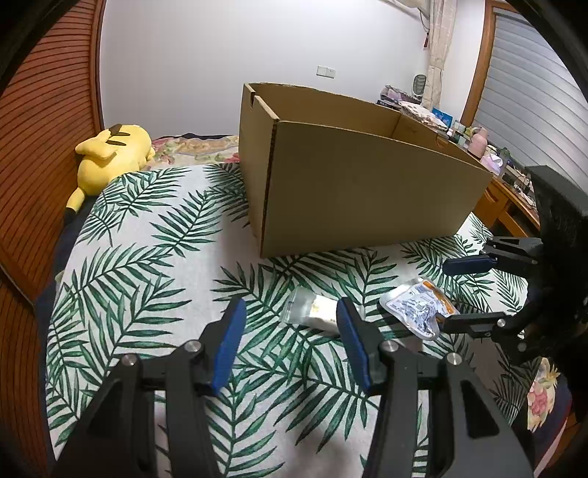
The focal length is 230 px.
From where the picture was taken, the surface at [261, 350] is about 0.14 metres away.
From the lens, the surface at [124, 341] is about 0.12 metres away.
Measured from the camera, the surface at [123, 167] is 0.59 metres away.
Ranking the surface at [387, 97] and the surface at [262, 368] by depth, the farther comes out as the surface at [387, 97].
The surface at [136, 195] lies at roughly 0.24 metres from the camera.
From the surface at [261, 350] to the surface at [123, 167] it is 0.79 metres.
The surface at [132, 286] is at a depth of 0.16 metres.
A straight line from the surface at [136, 195] to the surface at [132, 286] would be 0.15 metres long.
